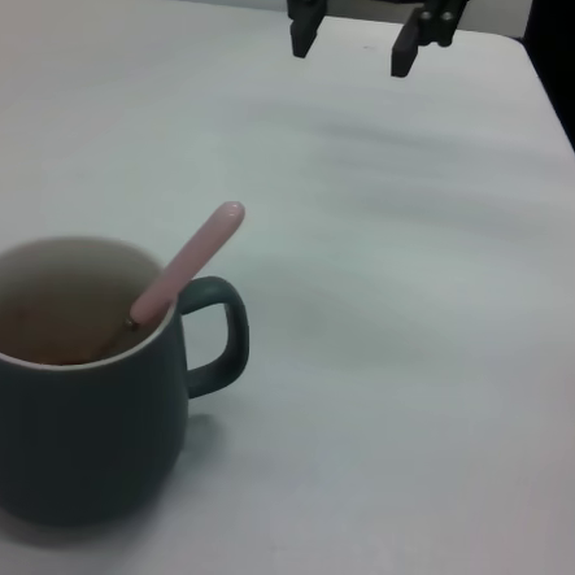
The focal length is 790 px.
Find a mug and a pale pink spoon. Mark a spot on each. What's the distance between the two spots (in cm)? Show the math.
Mug: at (65, 444), depth ≈ 27.0 cm
Pale pink spoon: at (223, 223), depth ≈ 26.1 cm
Offset in the image plane ≈ 9.2 cm
Depth offset = 27.0 - 26.1 = 0.9 cm
Total distance = sqrt(offset in the image plane^2 + depth offset^2) = sqrt(9.2^2 + 0.9^2) = 9.2 cm
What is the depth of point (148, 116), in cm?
59.2
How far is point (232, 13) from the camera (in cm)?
78.4
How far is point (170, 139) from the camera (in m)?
0.566
